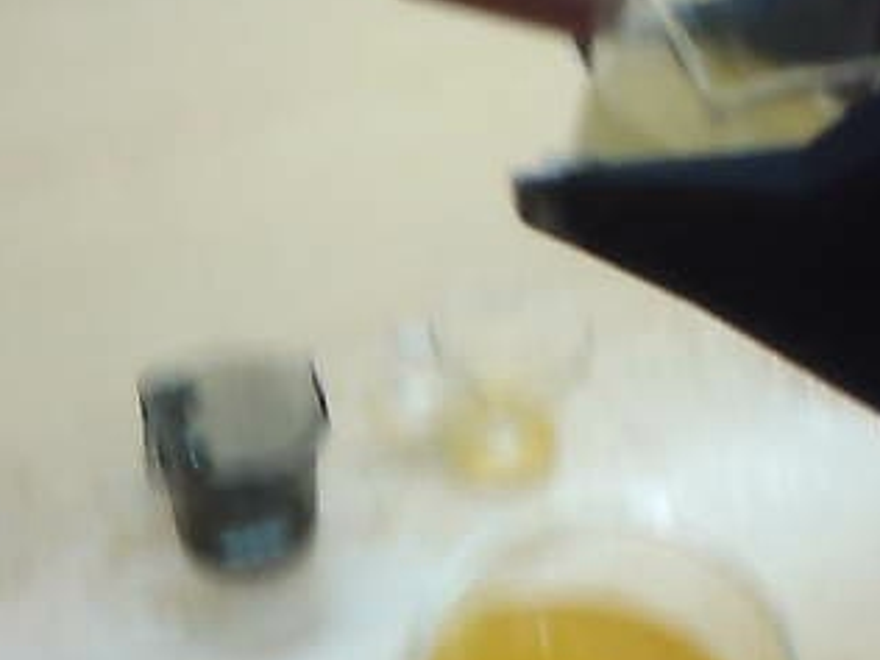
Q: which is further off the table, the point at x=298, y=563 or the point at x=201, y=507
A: point at x=201, y=507
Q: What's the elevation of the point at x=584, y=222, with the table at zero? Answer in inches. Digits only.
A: 8.9
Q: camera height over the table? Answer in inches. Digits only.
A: 15.0
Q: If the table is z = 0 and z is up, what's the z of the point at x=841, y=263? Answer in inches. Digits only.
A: 9.4
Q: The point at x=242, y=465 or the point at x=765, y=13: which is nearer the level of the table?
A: point at x=242, y=465
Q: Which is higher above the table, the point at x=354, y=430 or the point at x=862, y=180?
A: point at x=862, y=180
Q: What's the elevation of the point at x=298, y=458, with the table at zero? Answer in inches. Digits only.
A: 2.2
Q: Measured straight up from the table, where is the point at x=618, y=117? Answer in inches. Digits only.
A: 9.5
